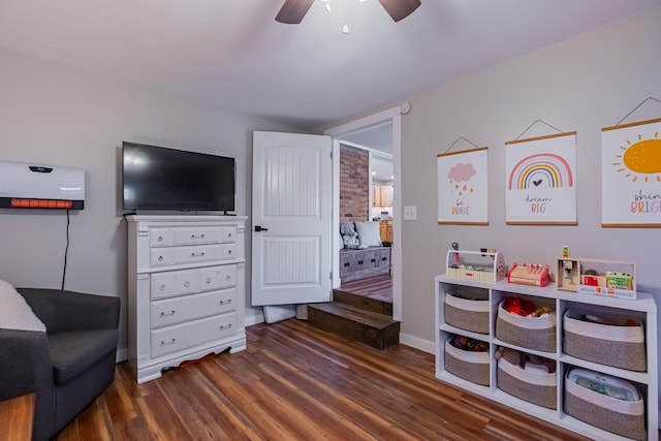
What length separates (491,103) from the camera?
228 centimetres

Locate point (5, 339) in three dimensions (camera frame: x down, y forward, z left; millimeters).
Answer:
(542, 1396, 1483)

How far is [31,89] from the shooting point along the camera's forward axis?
212 centimetres

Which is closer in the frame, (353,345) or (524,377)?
(524,377)

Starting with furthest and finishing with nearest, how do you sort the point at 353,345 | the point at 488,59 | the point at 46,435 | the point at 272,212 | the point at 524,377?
1. the point at 272,212
2. the point at 353,345
3. the point at 488,59
4. the point at 524,377
5. the point at 46,435

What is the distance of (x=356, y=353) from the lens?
2623 millimetres

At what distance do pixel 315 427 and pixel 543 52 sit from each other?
8.96 ft

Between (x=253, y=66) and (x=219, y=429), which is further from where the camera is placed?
(x=253, y=66)

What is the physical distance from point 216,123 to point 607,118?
307 cm

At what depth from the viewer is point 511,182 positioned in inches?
85.5

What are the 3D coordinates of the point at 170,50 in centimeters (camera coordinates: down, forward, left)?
(-113, 203, 106)

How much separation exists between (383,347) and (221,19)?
2.66 meters

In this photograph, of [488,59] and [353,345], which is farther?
[353,345]

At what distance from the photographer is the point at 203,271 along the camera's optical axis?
98.3 inches

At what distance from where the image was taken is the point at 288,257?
11.0 feet

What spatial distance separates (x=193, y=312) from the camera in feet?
8.00

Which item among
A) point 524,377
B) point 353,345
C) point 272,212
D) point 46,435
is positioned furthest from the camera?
point 272,212

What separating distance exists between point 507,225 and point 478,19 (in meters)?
1.34

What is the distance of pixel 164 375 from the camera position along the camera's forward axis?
227cm

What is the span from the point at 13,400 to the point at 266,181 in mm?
2475

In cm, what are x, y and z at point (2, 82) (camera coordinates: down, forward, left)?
(-91, 202, 217)

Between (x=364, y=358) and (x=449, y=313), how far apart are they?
2.67 ft

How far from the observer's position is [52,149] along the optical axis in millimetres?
2203
